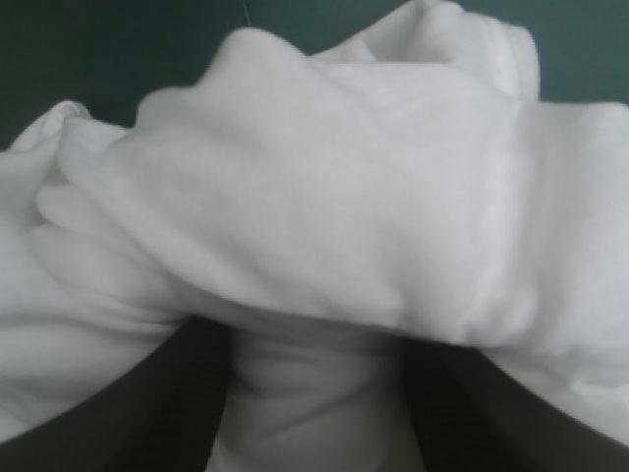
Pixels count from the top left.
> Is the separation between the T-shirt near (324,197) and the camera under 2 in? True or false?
false
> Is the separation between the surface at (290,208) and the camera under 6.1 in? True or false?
true
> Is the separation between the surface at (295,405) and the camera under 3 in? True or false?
false
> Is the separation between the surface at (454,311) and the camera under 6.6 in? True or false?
true
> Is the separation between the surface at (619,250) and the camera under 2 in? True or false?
false
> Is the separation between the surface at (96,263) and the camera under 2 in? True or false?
false
